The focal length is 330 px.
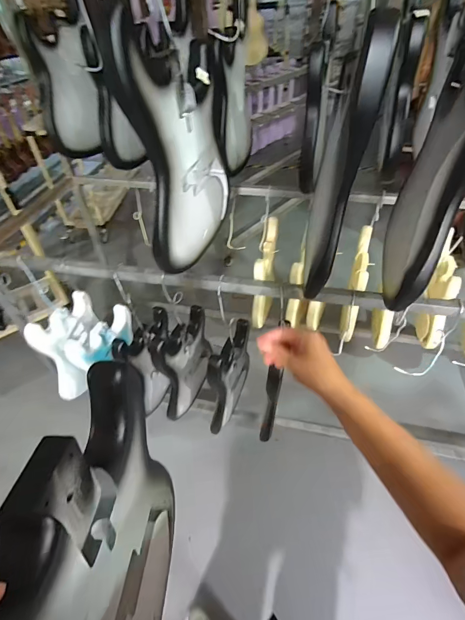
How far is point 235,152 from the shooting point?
1.111 m

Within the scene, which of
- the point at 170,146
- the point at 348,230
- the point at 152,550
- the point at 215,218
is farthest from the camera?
the point at 348,230

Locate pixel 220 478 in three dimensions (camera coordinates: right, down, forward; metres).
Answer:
(-0.045, 0.633, 1.229)

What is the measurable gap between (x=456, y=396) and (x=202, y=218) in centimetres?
135.2

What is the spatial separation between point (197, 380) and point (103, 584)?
1.003 metres

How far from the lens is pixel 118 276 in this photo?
91.0 cm

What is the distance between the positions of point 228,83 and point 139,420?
998mm

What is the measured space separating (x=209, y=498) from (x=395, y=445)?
1.029 metres

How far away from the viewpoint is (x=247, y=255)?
2175mm

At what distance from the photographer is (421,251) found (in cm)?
56.3

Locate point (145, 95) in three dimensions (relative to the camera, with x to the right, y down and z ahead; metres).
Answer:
(-0.132, -0.324, 0.494)

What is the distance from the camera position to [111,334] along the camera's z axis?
3.912ft

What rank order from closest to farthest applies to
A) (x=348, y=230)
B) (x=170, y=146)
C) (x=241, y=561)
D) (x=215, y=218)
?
(x=170, y=146) → (x=215, y=218) → (x=241, y=561) → (x=348, y=230)

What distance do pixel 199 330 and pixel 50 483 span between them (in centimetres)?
92.6

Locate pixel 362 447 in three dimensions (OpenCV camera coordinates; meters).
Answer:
(0.154, 0.162, 0.387)

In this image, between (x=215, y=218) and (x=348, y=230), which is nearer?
(x=215, y=218)

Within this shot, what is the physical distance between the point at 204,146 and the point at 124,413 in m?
0.576

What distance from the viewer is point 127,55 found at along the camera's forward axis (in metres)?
0.446

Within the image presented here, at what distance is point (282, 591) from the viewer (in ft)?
3.435

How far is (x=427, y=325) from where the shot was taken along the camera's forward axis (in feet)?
4.617

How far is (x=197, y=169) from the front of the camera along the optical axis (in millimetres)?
720

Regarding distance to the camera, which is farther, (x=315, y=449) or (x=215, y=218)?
(x=315, y=449)

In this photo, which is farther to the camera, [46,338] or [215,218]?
[46,338]
